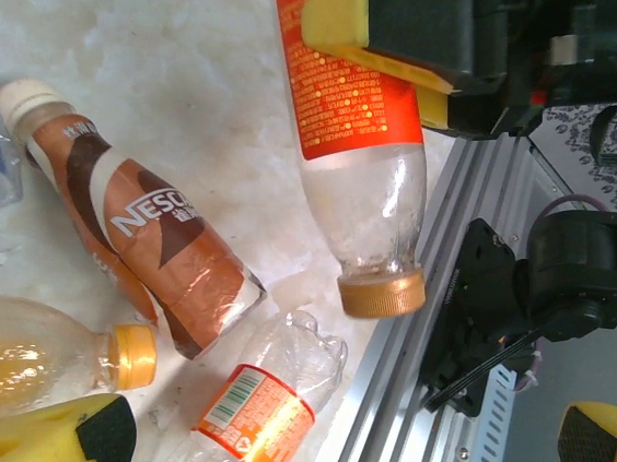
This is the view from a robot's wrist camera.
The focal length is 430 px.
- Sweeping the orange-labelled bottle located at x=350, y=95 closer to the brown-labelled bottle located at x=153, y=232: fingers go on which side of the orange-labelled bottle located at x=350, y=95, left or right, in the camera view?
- Right
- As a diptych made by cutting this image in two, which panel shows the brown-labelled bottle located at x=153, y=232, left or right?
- Left
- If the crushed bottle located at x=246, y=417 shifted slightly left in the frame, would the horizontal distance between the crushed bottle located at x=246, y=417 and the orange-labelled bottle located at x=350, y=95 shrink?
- No
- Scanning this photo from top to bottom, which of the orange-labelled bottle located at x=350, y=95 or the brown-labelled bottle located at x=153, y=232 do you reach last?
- The brown-labelled bottle
